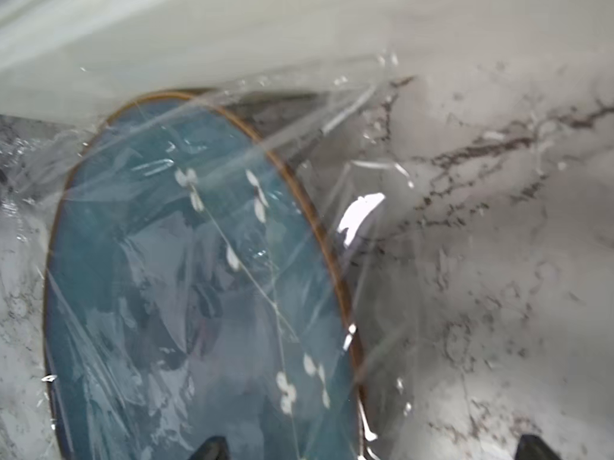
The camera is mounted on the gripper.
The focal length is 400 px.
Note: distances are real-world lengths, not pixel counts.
- the spot at [21, 10]–the spot at [462, 441] distance: 178 millimetres
- the spot at [21, 10] depth estimate: 126 millimetres
- the spot at [462, 441] observed depth: 122 millimetres
